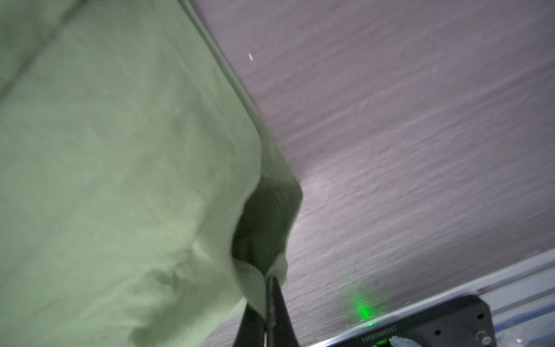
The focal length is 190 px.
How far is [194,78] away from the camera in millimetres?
129

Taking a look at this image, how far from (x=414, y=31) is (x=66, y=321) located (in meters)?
0.346

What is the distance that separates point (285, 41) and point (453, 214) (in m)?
0.183

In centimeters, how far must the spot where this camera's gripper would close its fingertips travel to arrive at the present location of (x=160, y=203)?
9.4

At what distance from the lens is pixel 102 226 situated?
0.143 meters

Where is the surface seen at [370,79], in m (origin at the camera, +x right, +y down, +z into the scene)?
(0.072, -0.062, 0.135)

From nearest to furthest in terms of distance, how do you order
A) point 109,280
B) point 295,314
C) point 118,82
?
point 118,82 < point 109,280 < point 295,314

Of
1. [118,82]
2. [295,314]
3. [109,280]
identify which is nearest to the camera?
[118,82]

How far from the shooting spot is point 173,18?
0.397ft

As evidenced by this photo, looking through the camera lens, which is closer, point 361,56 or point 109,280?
point 361,56

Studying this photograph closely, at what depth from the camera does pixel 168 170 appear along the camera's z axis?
0.136m

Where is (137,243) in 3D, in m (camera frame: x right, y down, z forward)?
(-0.099, 0.049, 0.147)

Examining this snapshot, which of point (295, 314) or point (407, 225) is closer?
point (407, 225)

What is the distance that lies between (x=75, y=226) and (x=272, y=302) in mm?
160

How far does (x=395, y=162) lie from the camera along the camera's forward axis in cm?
14.9

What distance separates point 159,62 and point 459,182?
23.4 cm

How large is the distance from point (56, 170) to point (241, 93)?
13.8 cm

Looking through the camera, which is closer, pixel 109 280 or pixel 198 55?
pixel 198 55

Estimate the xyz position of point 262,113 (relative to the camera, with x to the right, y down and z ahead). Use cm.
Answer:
(-0.4, -4.1, 14.0)

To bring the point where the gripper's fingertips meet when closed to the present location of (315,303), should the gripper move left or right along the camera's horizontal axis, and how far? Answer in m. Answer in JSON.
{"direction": "right", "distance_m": 0.045}

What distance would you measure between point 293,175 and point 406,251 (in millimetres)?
120

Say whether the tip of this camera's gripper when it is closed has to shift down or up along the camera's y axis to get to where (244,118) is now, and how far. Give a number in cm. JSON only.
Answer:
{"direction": "up", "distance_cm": 8.8}

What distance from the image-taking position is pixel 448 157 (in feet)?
0.487

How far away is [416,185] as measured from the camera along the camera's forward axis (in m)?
0.154

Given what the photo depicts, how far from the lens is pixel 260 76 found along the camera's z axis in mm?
134

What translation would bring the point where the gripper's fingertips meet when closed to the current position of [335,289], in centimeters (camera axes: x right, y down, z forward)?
(6.3, 5.0, 8.4)

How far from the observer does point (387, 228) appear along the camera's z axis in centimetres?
16.3
